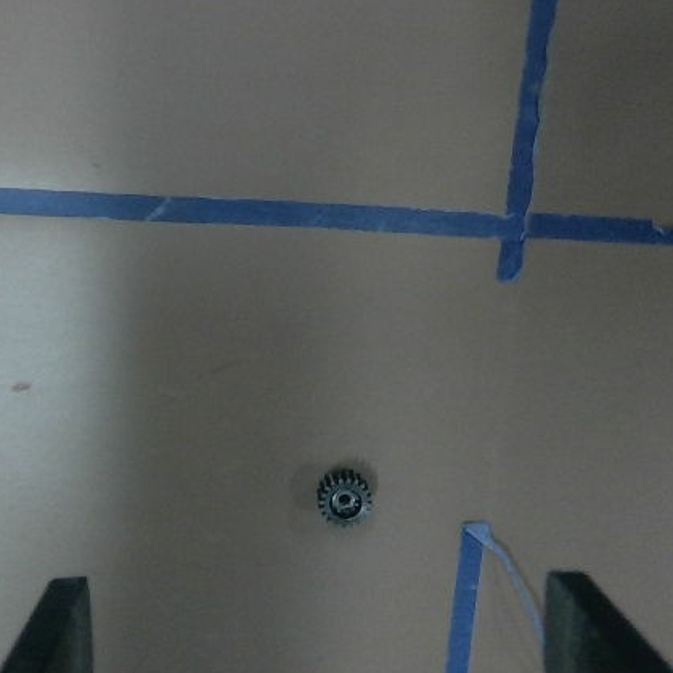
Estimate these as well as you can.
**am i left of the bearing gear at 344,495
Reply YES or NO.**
YES.

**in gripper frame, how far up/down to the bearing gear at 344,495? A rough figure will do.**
Shift 3 cm down.

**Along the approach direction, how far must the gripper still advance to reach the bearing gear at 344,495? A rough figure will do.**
It's 15 cm.

